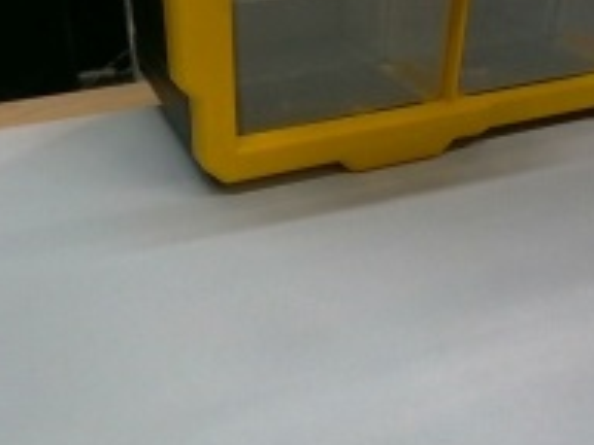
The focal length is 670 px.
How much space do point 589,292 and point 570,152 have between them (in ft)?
0.392

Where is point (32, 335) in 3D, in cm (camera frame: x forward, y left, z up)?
(23.9, 9.7, -4.2)

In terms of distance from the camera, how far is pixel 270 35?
0.299 meters

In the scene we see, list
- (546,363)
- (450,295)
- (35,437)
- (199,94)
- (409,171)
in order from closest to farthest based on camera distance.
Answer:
(35,437)
(546,363)
(450,295)
(199,94)
(409,171)

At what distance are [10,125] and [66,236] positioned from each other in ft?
0.553

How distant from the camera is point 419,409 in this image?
215 mm

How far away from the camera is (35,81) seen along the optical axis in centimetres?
167.6

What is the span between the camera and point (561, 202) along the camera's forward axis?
322 millimetres

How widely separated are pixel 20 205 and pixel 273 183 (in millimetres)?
125

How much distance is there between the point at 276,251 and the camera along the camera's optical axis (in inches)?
11.24

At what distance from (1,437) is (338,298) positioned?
0.420 ft

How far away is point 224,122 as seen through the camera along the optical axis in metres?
0.300

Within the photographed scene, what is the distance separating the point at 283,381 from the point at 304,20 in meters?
0.164

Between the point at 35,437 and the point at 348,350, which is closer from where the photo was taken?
the point at 35,437

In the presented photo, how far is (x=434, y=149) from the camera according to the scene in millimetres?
356

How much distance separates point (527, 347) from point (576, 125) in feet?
0.647

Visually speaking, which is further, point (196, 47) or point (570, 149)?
point (570, 149)

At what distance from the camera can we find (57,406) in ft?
0.692

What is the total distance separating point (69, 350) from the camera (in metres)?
0.232

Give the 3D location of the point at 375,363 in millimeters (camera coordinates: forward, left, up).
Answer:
(232, -26, -48)

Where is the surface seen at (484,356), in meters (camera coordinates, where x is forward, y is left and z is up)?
(0.235, -0.063, -0.045)

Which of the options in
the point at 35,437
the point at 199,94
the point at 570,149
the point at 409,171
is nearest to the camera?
the point at 35,437

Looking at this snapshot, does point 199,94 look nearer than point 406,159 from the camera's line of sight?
Yes
